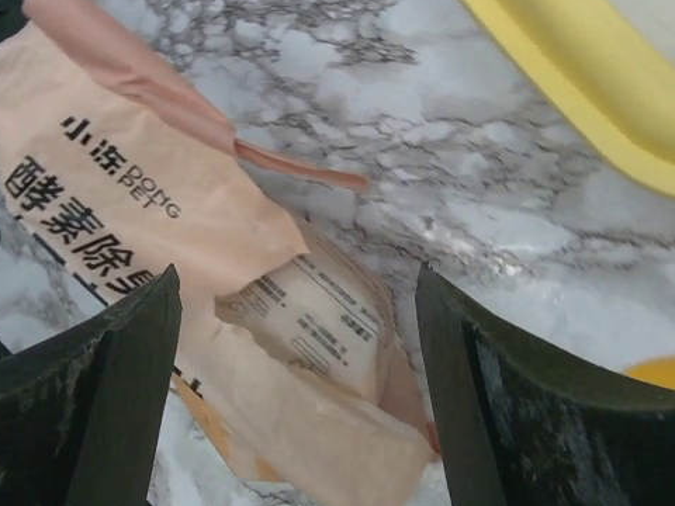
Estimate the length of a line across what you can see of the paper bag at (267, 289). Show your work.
Actual size ≈ 25.7 cm
Edge pixels: (25, 8), (422, 469)
Size in pixels = sqrt((422 - 25)^2 + (469 - 8)^2) = 608 px
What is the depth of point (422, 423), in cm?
32.0
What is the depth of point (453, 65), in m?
0.377
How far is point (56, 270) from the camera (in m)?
0.527
